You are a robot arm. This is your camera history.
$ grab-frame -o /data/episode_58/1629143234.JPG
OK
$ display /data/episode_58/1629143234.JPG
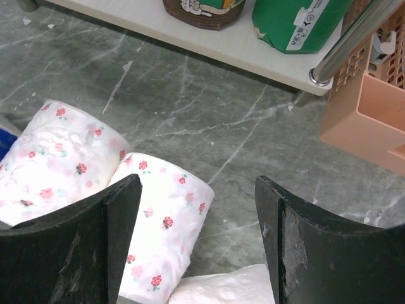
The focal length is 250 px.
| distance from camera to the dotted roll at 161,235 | 212 mm. |
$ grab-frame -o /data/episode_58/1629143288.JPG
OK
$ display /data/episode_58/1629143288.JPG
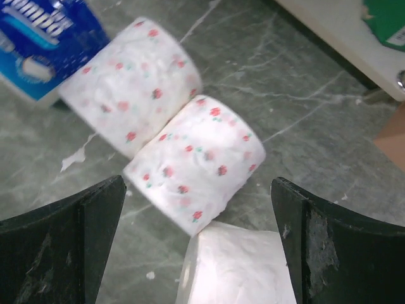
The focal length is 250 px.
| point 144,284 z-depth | 309 mm. |
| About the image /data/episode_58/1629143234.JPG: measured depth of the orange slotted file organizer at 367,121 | 302 mm. |
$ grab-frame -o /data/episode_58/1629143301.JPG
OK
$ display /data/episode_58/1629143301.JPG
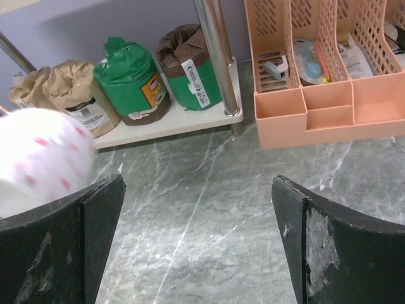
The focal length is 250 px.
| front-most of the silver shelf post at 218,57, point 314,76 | The silver shelf post at 218,57. |
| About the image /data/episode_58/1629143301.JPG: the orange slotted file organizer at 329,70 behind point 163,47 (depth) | 100 mm. |
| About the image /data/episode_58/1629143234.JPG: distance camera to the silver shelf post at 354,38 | 261 mm. |
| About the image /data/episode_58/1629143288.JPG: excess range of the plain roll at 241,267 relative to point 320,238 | 139 mm. |
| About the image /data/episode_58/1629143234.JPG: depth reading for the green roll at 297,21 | 290 mm. |
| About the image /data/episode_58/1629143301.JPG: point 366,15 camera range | 521 mm. |
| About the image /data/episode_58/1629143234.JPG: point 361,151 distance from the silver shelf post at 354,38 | 173 mm. |
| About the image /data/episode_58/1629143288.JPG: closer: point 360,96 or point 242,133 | Point 242,133. |
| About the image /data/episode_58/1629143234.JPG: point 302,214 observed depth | 86 mm. |
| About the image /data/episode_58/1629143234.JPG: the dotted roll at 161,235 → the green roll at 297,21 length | 278 mm. |
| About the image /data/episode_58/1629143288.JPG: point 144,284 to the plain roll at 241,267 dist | 149 mm. |
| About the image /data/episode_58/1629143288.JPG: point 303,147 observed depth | 357 mm. |
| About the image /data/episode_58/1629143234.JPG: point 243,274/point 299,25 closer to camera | Point 243,274. |
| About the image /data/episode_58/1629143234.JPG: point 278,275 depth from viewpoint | 106 mm. |
